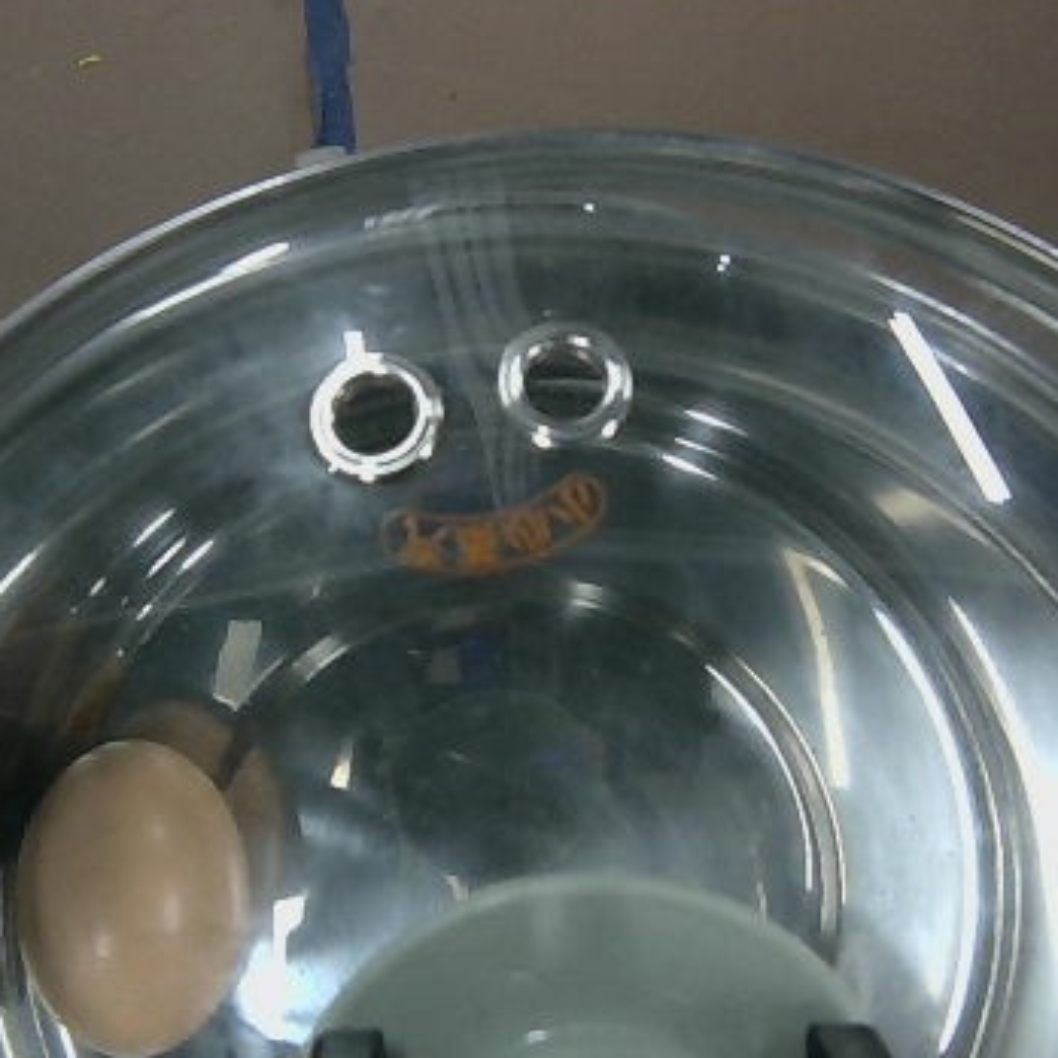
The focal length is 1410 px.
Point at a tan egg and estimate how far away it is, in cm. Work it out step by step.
Pixel: (132, 886)
Edge pixels: (132, 743), (132, 1056)
Apparent span = 1056 - 743 = 313 px
Actual span: about 5.6 cm
Distance = focal length * actual span / apparent span = 1410 * 5.6 / 313 = 25.2 cm
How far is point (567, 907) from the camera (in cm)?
15.5
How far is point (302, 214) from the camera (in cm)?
19.0
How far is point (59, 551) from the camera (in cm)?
21.0
